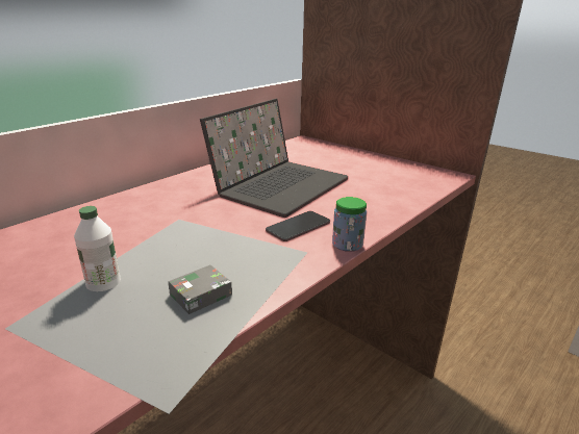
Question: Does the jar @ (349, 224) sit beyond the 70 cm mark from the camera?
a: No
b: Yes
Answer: b

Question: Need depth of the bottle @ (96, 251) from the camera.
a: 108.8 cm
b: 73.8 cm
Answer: b

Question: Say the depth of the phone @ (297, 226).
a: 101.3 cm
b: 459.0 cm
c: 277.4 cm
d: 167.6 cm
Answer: a

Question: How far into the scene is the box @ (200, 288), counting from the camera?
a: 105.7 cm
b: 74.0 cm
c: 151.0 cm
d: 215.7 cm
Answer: b

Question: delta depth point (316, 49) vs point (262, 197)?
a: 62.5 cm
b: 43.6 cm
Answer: b

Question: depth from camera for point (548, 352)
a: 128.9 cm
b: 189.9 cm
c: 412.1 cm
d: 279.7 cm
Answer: b

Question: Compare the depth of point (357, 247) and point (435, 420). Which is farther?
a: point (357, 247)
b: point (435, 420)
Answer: b

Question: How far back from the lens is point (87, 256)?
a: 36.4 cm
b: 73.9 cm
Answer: b

